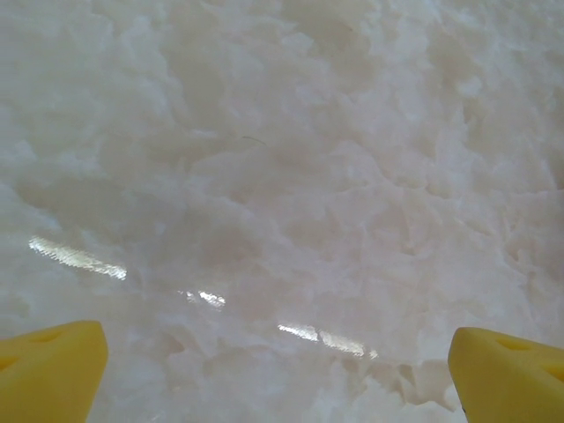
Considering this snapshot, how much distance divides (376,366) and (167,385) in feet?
0.372

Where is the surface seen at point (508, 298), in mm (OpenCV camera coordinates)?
(156, 57, 231)

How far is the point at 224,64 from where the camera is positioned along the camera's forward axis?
0.641 ft

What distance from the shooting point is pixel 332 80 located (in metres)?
0.216

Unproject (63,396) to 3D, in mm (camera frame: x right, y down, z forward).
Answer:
(-48, 41, 77)

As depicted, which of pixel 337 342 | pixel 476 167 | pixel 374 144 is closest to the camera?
pixel 337 342

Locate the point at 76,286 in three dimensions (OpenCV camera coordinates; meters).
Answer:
(-0.092, 0.033, 0.157)

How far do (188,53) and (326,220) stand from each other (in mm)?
121

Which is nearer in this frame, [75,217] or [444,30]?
[75,217]

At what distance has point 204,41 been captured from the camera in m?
0.194

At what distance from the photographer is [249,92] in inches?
7.78

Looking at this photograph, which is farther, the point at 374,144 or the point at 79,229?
the point at 374,144

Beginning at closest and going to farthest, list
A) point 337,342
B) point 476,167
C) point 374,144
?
point 337,342 < point 374,144 < point 476,167

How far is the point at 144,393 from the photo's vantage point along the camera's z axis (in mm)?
159

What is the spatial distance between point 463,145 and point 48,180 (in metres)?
0.252

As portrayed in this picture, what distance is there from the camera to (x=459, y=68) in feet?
0.823

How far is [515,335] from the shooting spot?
22.8 cm

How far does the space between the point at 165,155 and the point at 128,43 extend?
63mm

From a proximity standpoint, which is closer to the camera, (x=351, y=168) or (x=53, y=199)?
(x=53, y=199)

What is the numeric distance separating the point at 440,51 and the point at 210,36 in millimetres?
165

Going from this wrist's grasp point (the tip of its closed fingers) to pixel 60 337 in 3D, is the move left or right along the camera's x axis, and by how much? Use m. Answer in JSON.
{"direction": "left", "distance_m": 0.051}

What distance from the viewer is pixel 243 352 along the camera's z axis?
0.575 ft

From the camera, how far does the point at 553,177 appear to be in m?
0.263

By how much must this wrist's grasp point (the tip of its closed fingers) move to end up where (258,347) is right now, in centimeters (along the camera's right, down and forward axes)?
(-1.0, 3.4, 8.4)

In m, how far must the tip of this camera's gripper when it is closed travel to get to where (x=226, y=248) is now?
0.092

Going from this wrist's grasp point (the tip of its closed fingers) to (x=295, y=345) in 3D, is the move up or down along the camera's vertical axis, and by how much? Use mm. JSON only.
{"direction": "down", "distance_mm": 35}

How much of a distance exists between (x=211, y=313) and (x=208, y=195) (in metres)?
0.060
